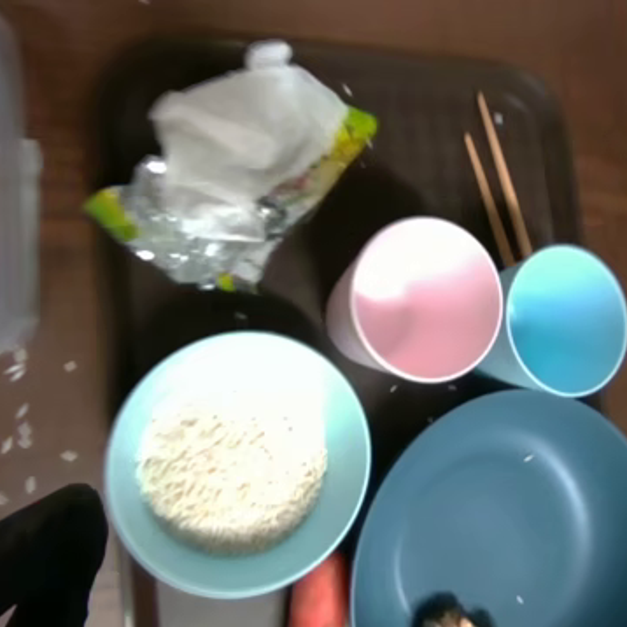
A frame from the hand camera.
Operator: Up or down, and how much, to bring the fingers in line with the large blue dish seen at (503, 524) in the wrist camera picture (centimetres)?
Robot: down by 20.1
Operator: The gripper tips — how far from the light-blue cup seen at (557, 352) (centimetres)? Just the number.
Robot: 24.7
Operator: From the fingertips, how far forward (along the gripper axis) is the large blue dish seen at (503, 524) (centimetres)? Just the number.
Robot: 19.0
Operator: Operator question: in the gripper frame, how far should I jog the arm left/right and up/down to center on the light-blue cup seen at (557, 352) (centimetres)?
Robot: right by 10.0 and down by 8.7
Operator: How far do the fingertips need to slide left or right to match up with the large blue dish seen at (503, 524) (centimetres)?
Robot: right by 7.7
